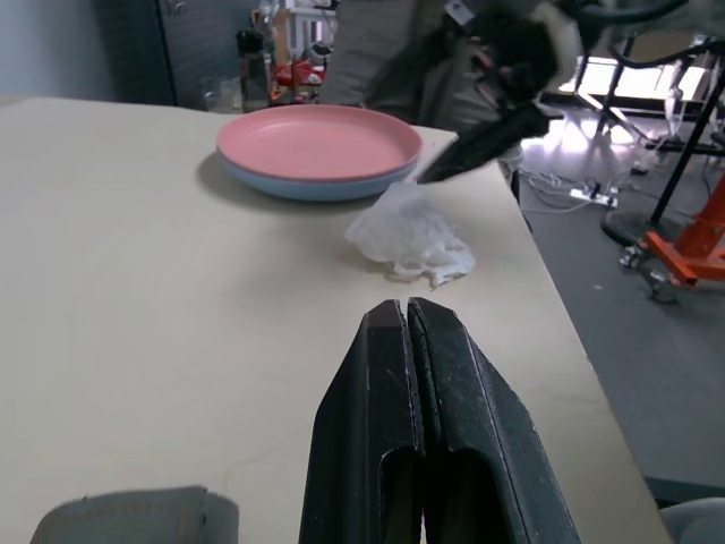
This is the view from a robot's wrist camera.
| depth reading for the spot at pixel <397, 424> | 6.0 cm |
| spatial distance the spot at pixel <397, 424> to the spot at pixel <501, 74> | 26.1 cm |
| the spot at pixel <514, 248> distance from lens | 34.2 cm |
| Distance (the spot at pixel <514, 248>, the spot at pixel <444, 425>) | 30.3 cm |
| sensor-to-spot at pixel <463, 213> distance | 38.1 cm |
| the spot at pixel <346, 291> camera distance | 28.3 cm |
